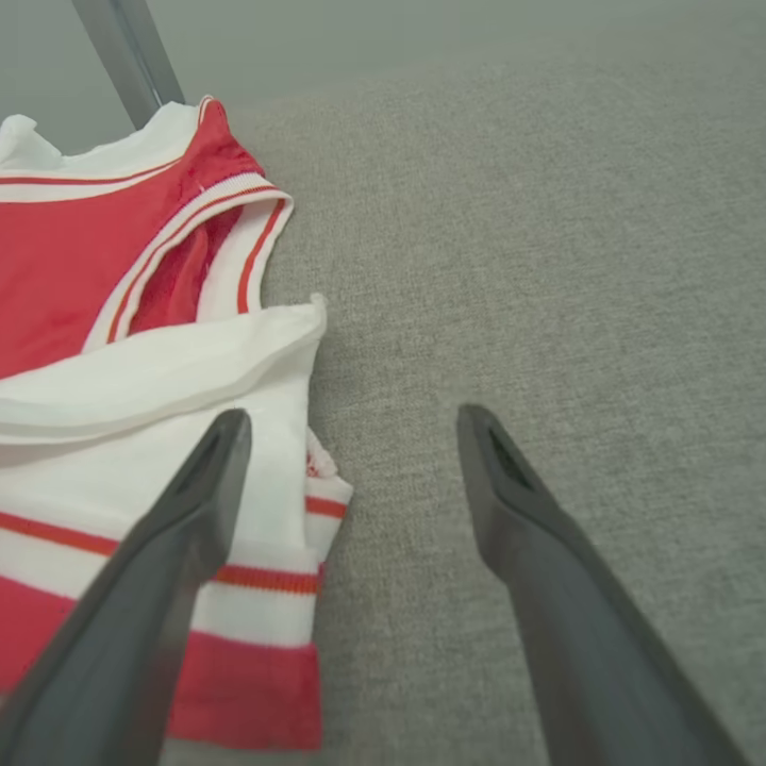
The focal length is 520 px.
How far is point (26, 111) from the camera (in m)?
0.625
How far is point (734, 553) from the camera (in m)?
0.106
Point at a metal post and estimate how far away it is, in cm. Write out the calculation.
Location: (122, 54)
Edge pixels: (104, 65), (160, 37)
Size in the image = sqrt((160 - 104)^2 + (65 - 37)^2) = 63 px
Real size: about 7.3 cm
Distance from the camera = focal length * real size / size in the image = 520 * 7.3 / 63 = 60.3 cm
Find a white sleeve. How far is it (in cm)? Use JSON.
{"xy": [102, 371], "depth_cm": 14.9}
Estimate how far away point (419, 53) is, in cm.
60.5
